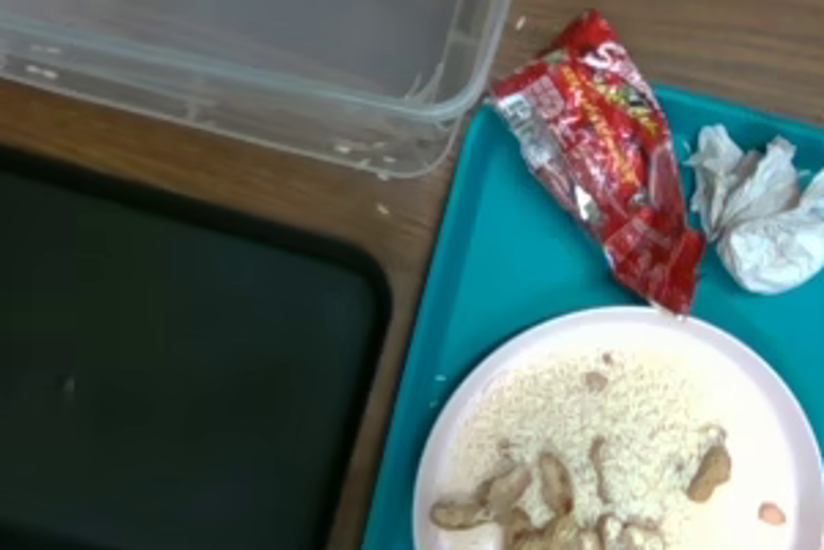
**Question:** If you cut the photo in half but wanted to keep the black tray at (x=12, y=381), which half would you throw away, right or left?
Options: right | left
**Answer:** right

**Question:** Turn this picture through a full turn: is the red wrapper then on the left or right of it?
Options: right | left
**Answer:** right

**Question:** If the image centre were the origin and the x-axis pointed right, would the red wrapper's x value be negative or positive?
Options: negative | positive
**Answer:** positive

**Question:** Scanning this image left to right, as in English, would you reach the black tray at (x=12, y=381) after or before the centre?
Options: after | before
**Answer:** before

